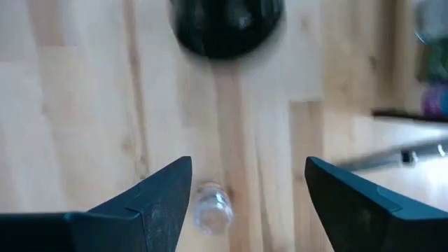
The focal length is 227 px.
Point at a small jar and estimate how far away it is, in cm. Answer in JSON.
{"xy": [211, 207], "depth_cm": 22.2}
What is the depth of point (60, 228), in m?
0.035
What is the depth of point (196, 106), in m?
0.256
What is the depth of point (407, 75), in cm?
23.8
